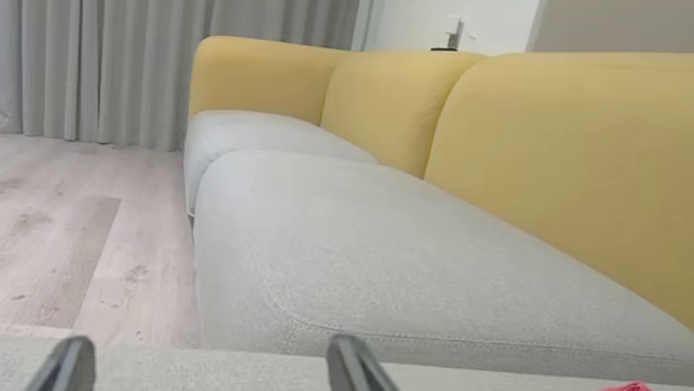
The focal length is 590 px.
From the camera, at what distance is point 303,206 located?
0.96 meters

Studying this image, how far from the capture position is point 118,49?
3387 millimetres

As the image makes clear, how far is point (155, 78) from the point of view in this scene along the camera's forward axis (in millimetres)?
3476

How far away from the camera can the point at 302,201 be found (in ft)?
3.26

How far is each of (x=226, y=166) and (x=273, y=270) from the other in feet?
2.37

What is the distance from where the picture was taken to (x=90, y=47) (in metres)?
3.34

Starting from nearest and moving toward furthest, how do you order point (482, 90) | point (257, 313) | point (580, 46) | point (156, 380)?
point (156, 380) < point (257, 313) < point (482, 90) < point (580, 46)

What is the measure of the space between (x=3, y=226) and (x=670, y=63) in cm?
165.9

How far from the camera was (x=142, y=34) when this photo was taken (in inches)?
134.21

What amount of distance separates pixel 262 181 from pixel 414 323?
0.62 meters

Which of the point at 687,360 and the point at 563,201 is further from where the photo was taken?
the point at 563,201

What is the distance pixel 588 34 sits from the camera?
174.7 cm

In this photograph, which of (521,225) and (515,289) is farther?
(521,225)

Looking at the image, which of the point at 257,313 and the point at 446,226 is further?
the point at 446,226

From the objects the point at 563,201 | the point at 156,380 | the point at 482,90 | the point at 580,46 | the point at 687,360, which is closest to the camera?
the point at 156,380

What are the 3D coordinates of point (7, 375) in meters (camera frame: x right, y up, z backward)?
(-0.209, -0.108, -0.320)

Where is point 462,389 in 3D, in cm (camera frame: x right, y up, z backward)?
(8.2, -13.6, -42.5)

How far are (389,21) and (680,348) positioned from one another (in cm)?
267.4

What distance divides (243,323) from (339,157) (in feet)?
3.65

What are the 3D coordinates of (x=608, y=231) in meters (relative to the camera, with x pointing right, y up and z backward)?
(0.404, -0.064, -1.044)

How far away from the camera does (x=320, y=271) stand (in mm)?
701

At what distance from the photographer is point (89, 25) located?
3313 millimetres

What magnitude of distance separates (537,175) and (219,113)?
5.326ft
